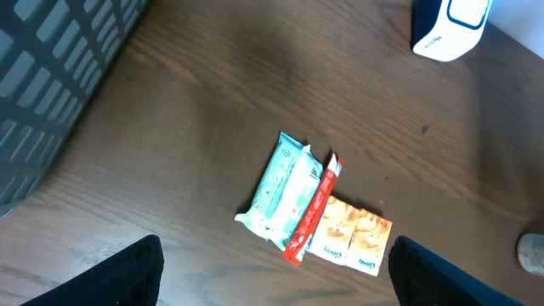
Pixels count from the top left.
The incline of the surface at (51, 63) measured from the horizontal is 85 degrees.
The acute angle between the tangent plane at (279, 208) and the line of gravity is 86 degrees.
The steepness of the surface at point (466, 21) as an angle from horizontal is 14 degrees.
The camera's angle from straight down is 19 degrees.
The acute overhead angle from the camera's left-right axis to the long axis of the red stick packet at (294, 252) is 59 degrees.
